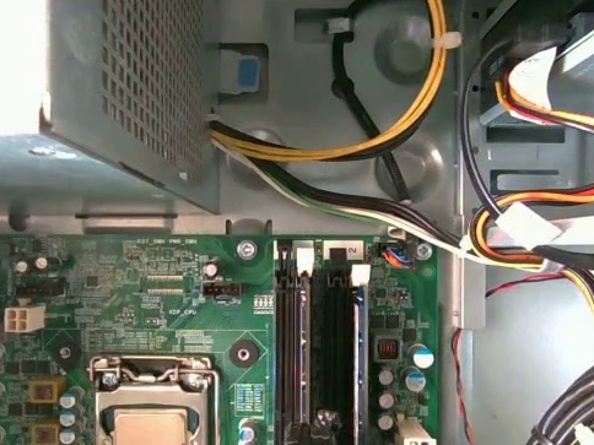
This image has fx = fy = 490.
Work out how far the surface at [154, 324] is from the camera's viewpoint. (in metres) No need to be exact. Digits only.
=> 0.20
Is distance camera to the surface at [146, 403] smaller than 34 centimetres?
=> yes
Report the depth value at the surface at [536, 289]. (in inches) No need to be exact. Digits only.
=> 9
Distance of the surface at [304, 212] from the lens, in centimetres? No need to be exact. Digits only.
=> 21
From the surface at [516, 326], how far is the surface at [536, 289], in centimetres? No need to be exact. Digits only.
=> 2
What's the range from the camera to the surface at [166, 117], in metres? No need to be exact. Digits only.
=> 0.12
